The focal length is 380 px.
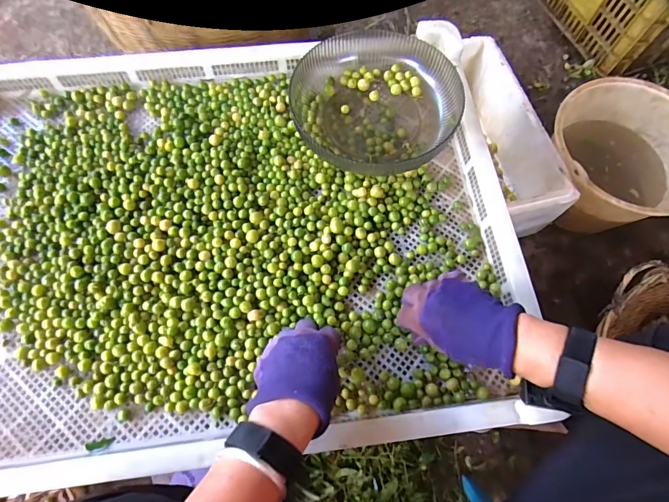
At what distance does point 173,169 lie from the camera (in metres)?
0.556

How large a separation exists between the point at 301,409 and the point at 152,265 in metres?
0.296

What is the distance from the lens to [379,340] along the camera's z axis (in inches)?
18.75

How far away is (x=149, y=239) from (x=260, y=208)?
0.153 meters

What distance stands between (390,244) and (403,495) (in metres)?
0.461

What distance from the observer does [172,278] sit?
0.501 metres

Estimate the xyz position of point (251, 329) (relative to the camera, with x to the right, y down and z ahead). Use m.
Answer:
(-0.103, 0.097, 0.479)

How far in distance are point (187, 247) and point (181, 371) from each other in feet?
0.522

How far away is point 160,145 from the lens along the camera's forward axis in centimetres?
57.1

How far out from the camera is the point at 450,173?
0.571 metres

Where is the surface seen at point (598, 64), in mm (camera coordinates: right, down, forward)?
(702, -495, 1003)

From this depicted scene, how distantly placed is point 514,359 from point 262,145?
1.439 ft

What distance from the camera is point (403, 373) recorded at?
469 millimetres

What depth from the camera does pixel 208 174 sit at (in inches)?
21.81

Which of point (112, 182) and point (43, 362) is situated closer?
point (43, 362)

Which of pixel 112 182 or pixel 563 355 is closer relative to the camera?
pixel 563 355

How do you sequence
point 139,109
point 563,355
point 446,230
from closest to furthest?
point 563,355, point 446,230, point 139,109

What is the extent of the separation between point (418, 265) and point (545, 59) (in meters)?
0.882

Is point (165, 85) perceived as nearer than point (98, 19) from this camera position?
Yes

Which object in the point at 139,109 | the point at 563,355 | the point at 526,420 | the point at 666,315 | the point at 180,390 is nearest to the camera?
the point at 563,355

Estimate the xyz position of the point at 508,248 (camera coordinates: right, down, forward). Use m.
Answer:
(0.225, -0.003, 0.490)

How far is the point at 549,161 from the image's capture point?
0.748 meters

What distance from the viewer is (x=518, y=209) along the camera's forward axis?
2.340 ft
